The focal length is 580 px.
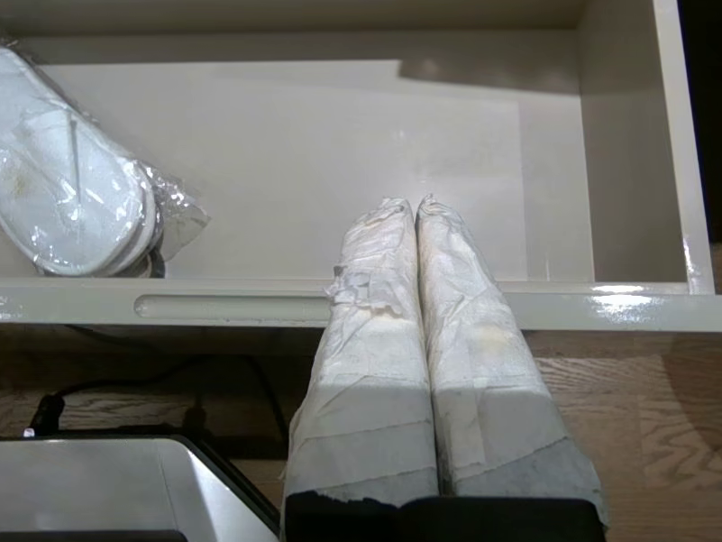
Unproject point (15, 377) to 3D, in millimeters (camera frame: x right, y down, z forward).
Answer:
(-508, 156, 864)

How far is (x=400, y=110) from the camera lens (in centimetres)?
51.9

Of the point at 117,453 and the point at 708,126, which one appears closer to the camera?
the point at 117,453

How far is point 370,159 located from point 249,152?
0.108 metres

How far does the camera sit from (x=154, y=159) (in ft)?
1.705

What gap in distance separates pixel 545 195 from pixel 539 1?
0.537ft

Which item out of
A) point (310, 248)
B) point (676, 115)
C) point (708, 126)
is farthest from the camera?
point (708, 126)

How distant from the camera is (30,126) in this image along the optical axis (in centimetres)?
47.4

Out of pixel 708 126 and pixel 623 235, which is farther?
pixel 708 126

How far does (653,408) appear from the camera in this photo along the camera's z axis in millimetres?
820

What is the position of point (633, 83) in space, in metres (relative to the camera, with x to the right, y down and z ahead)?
(0.190, -0.131, 0.405)

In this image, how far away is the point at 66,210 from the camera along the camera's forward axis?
17.98 inches

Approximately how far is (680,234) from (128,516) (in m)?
0.545

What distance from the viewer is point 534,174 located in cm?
50.2

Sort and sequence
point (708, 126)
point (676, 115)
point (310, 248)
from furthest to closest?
point (708, 126) → point (310, 248) → point (676, 115)

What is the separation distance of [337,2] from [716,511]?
31.34 inches

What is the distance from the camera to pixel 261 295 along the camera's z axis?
28.0cm

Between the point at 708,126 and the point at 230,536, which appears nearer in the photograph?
the point at 230,536

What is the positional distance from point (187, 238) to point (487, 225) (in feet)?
0.837

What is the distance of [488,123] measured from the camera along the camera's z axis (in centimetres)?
51.3

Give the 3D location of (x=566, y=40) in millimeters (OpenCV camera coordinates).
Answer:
(186, -209, 523)

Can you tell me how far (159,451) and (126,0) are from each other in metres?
0.426

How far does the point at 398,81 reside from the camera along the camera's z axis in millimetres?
525
